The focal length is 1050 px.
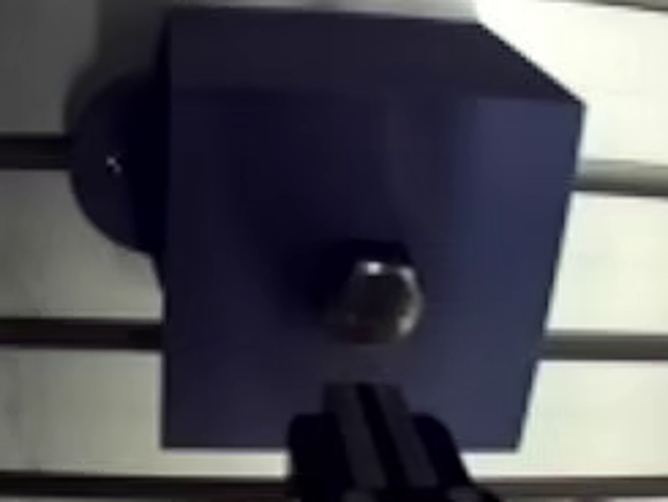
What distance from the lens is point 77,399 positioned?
274 mm

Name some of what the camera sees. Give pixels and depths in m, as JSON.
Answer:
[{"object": "bolt", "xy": [380, 296], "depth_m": 0.186}, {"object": "blue block", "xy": [254, 154], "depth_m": 0.179}]

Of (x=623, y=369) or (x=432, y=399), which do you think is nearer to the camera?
(x=432, y=399)

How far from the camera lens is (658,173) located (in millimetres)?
277

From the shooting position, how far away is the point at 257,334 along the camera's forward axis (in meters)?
0.193

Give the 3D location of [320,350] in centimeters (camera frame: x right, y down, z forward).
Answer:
(-0.3, 1.9, 19.5)

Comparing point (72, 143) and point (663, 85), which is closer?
point (72, 143)

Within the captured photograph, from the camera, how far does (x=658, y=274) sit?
0.282m

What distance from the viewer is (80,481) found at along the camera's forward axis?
0.291m

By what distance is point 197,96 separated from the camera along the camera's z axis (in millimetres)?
174

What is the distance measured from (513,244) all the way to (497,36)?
6.0cm

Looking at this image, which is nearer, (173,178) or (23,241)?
(173,178)

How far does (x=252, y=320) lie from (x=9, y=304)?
9.6 centimetres

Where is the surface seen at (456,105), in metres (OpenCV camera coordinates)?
(0.022, -0.025, 0.181)

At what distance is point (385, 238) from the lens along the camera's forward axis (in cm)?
18.9

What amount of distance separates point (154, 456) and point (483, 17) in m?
0.147

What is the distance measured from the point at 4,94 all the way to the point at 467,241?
0.384ft

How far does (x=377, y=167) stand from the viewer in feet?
0.601
